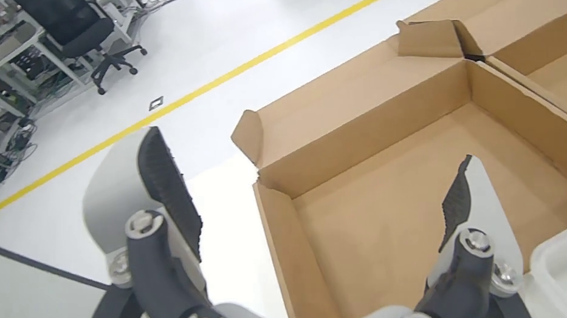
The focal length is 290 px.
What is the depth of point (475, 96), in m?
0.387
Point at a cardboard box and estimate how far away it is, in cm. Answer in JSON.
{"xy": [357, 158], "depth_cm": 40.1}
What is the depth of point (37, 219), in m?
1.860
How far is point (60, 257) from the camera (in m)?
1.584
